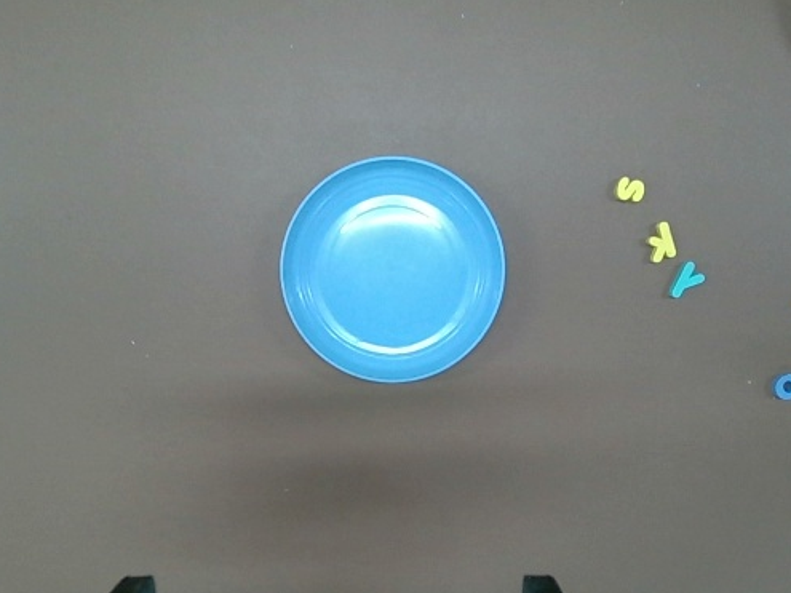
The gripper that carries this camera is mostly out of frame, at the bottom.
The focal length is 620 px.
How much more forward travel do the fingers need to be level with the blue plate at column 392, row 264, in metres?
0.406 m.
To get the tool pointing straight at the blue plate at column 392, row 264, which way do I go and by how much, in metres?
Right: 0.020 m, up: 0.109 m.
